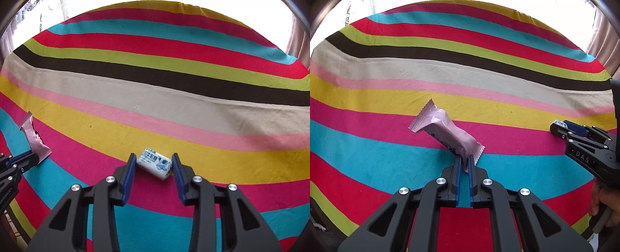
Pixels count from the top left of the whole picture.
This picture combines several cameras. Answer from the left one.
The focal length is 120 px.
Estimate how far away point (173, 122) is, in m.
0.160
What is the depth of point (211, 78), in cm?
19.0
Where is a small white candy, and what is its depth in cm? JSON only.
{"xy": [154, 165], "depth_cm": 11.2}
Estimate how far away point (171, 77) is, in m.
0.203
